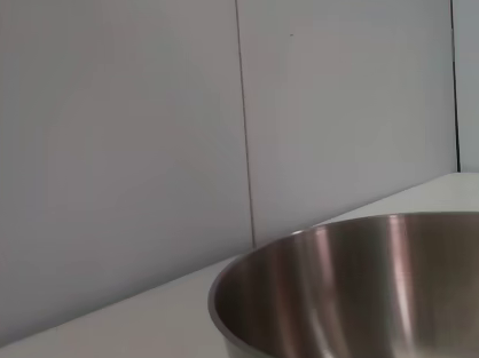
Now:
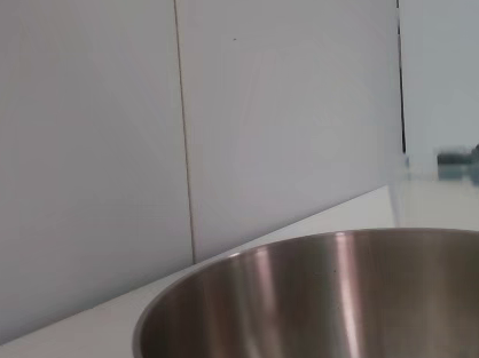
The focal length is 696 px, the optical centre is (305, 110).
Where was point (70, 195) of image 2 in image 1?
[142, 180]
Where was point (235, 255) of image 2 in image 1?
[297, 233]
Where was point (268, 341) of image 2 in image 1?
[327, 311]
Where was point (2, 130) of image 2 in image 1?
[83, 120]
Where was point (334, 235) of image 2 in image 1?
[387, 217]
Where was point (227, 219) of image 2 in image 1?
[284, 207]
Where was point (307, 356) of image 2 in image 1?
[363, 326]
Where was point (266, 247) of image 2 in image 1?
[324, 227]
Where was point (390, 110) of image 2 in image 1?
[441, 106]
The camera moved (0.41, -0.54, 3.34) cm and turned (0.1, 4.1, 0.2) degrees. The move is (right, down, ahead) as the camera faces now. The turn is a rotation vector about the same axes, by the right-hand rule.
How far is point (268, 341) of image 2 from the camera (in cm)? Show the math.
Match in image 1: (327, 311)
Lens distortion: small
With the camera's turn undone = (327, 311) rotated by (-0.1, -4.1, -0.2) degrees = (278, 312)
Shift in y = 312 - 341 = -29 px
Pixels from centre = 312 - 110 = 202 px
Depth = (focal length × move down - pixels from centre × move ahead) / shift = (696 × (-0.54) - 202 × 3.34) / (-29) = (-375.84 - 674.68) / (-29) = -1050.52 / (-29) = 36.2 cm
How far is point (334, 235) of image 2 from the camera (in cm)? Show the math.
Match in image 1: (387, 217)
Lens distortion: small
With the camera's turn undone = (387, 217) rotated by (-0.1, -4.1, -0.2) degrees = (337, 217)
Shift in y = 217 - 235 = -18 px
Pixels from centre = 217 - 110 = 107 px
Depth = (focal length × move down - pixels from centre × move ahead) / shift = (696 × (-0.54) - 107 × 3.34) / (-18) = (-375.84 - 357.38) / (-18) = -733.22 / (-18) = 40.7 cm
